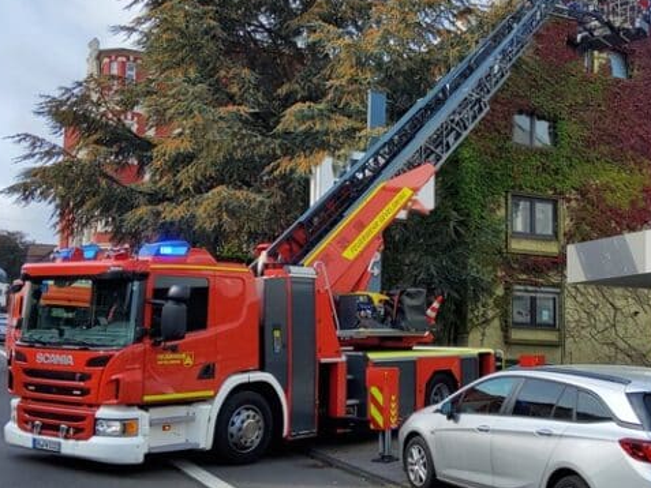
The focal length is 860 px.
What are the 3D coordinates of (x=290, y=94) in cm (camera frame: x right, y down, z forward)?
(-99, -417, 2424)

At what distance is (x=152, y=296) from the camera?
10.2 metres

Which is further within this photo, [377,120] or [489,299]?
[489,299]

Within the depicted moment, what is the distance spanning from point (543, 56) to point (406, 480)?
19.9m

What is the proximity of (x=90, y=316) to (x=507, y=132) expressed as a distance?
60.1 ft

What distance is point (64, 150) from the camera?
79.0ft

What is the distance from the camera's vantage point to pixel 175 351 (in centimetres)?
1028

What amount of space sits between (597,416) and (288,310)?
5.27 metres

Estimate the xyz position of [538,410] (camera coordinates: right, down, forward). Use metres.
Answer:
(1.94, 1.52, 7.79)

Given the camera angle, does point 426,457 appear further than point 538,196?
No

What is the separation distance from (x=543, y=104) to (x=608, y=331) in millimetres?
7314

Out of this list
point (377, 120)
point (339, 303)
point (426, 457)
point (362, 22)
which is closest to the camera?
point (426, 457)

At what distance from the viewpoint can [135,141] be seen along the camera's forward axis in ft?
82.5

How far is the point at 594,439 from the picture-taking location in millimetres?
6947

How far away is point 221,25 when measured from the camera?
24.2 meters

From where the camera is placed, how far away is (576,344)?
1010 inches

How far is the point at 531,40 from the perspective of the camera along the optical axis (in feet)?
78.2

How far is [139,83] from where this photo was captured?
2466cm

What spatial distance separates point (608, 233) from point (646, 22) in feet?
22.0

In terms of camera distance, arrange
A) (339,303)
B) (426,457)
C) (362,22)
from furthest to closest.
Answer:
1. (362,22)
2. (339,303)
3. (426,457)

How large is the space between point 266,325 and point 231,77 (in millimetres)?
13363

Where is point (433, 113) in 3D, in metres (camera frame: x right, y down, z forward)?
(2.57, -3.11, 20.54)

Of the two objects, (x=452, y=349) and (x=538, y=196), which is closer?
(x=452, y=349)
